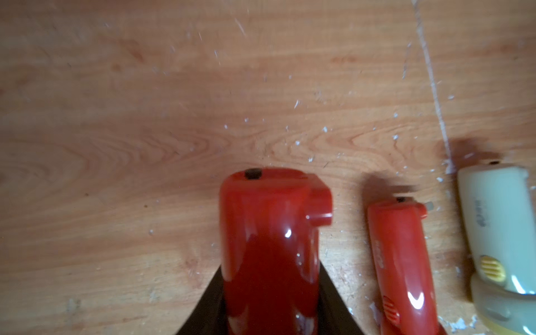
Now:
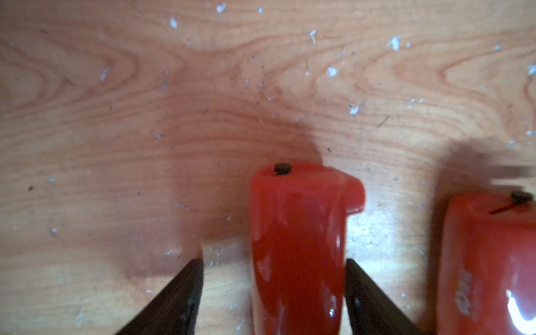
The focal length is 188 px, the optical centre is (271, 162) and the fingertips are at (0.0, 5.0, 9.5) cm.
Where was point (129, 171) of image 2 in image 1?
[197, 195]
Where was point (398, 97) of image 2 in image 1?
[331, 152]
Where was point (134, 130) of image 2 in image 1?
[203, 173]
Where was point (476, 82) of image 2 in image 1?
[368, 144]
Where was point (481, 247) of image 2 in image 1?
[381, 223]
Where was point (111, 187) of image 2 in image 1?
[186, 204]
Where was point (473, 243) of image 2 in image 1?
[378, 222]
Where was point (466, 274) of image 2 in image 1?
[377, 242]
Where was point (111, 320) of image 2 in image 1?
[171, 296]
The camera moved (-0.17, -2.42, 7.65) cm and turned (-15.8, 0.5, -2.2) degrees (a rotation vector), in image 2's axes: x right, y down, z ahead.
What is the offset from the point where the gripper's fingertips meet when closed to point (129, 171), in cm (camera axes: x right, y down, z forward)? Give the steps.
In image 1: (197, 195)
Lens distortion: small
With the camera's turn undone = (197, 195) rotated by (15.8, -0.5, 2.2) degrees = (195, 140)
Disparity in x = 195 - 129 = 66 px
Pixels from centre = 195 - 271 = -76 px
Depth = (focal length × move right - pixels from centre × move ahead) / disparity = (188 × (-0.17) - (-76) × 7.65) / 66 = (-31.96 - (-581.4)) / 66 = 549.44 / 66 = 8.3 cm
Right of the camera = (x - centre x) × depth / focal length = (129 - 271) × 8.3 / 188 = -6.3 cm
Down from the camera = (y - centre y) × depth / focal length = (171 - 162) × 8.3 / 188 = 0.4 cm
Offset = (right, down, depth) - fingertips = (-6.3, 0.4, 8.3) - (0.0, 5.0, 9.5) = (-6.3, -4.6, -1.2) cm
Between the fingers? no
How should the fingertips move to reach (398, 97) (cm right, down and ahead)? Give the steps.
In image 1: (331, 152)
Lens distortion: small
With the camera's turn undone = (331, 152) rotated by (15.8, -0.5, 2.2) degrees = (334, 100)
Disparity in x = 334 - 398 = -64 px
Pixels from centre = 334 - 271 = 63 px
Depth = (focal length × move right - pixels from centre × move ahead) / disparity = (188 × (-0.17) - 63 × 7.65) / (-64) = (-31.96 - 481.95) / (-64) = -513.91 / (-64) = 8.0 cm
Right of the camera ≈ 5.4 cm
Down from the camera ≈ -2.6 cm
Offset = (right, down, depth) - fingertips = (5.4, -2.6, 8.0) - (0.0, 5.0, 9.5) = (5.4, -7.6, -1.5) cm
Between the fingers? no
